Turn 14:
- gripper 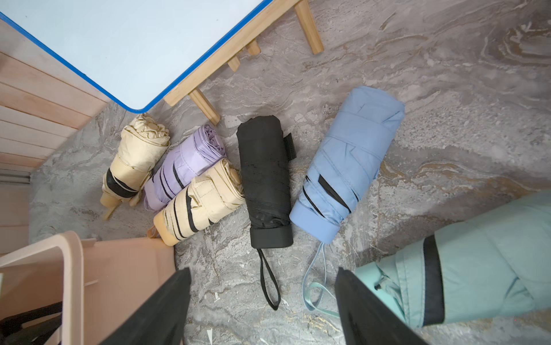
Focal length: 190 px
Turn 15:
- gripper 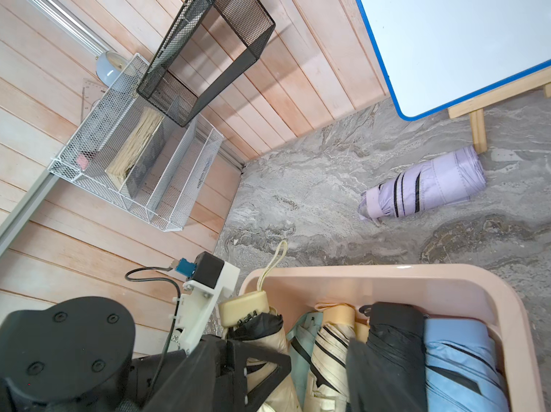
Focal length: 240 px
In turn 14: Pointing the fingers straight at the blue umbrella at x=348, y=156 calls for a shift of 0.085 m to the right and 0.012 m up.
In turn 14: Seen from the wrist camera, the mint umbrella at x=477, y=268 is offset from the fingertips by 0.163 m to the right.
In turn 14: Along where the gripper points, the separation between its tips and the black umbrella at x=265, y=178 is 0.143 m.
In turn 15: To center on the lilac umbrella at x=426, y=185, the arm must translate right.
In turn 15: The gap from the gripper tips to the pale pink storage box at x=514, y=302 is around 0.162 m.
